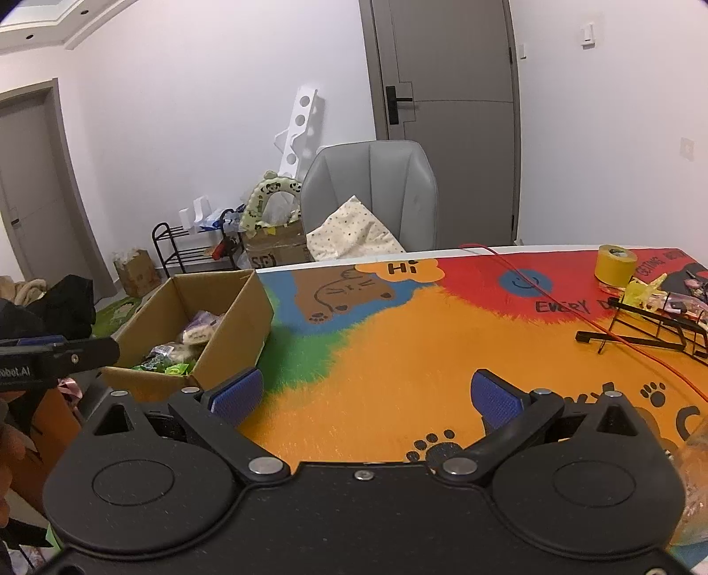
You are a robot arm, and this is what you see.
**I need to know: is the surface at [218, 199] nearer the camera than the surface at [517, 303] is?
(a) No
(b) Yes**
(a)

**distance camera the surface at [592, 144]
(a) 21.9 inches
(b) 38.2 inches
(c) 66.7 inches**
(b)

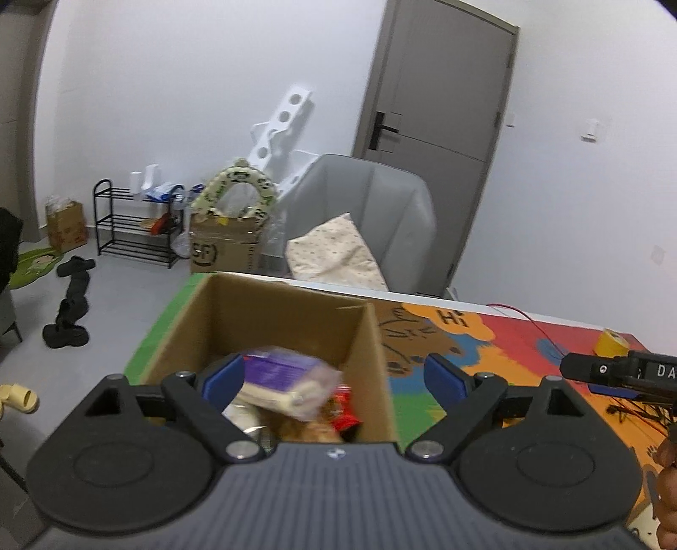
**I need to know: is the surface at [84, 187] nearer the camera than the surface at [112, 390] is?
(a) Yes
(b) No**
(b)

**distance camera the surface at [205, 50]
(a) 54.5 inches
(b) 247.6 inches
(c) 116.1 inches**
(a)

